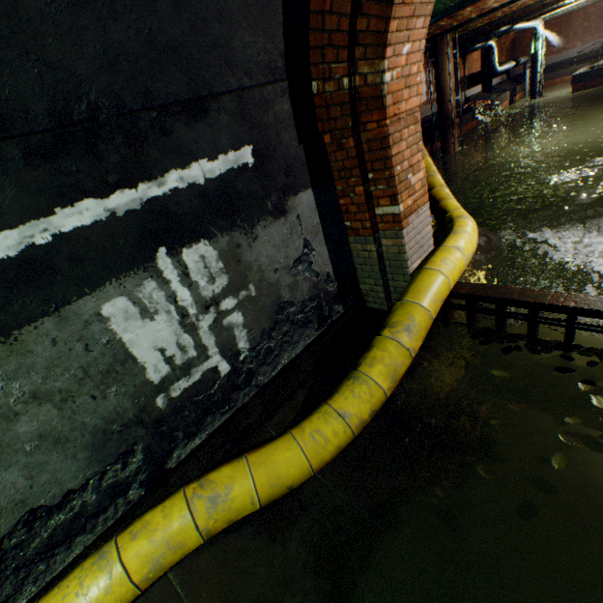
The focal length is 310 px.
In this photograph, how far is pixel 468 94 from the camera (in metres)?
27.6

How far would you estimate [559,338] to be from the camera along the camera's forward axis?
347 centimetres

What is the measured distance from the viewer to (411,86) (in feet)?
9.73

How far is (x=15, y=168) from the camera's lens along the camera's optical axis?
1.67m

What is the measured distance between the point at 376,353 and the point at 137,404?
2.11 meters

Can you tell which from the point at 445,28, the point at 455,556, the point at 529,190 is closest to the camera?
the point at 455,556

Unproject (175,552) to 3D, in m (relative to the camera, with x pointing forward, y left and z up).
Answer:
(2.16, 0.88, -1.76)

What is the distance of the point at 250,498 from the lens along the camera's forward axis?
93.5 inches

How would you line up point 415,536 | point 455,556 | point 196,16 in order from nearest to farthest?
1. point 196,16
2. point 455,556
3. point 415,536

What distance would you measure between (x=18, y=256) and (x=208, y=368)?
5.00 feet

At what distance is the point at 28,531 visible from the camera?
6.68 ft

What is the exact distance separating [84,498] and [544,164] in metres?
32.9

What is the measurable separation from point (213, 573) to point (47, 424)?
1.61 metres

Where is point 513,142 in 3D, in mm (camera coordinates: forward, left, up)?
(30254, -20805, 15576)

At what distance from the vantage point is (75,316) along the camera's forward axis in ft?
6.63

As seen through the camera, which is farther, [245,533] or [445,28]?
[445,28]

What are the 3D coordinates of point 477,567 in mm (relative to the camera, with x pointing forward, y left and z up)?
(2082, -1195, -1805)

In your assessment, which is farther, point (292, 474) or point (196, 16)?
point (292, 474)

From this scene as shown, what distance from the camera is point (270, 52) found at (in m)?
2.51

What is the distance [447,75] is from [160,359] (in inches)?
822

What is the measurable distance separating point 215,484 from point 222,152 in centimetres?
261

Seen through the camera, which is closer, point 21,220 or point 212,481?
point 21,220

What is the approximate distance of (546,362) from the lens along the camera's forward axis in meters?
3.26
